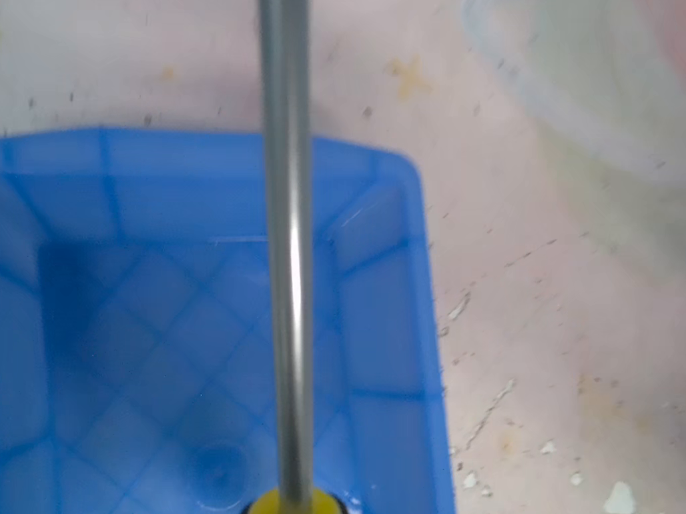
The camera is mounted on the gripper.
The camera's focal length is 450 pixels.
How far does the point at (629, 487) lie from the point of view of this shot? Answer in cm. It's roughly 25 cm from the lens.
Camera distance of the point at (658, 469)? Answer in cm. It's 26 cm away.
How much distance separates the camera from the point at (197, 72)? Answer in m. The camera is 0.19 m from the point at (197, 72).
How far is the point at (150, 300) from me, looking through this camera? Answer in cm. Depth: 17 cm.
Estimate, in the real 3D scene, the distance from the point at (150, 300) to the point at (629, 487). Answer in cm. Somewhere around 27 cm.
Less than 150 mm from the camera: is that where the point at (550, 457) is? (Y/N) N.
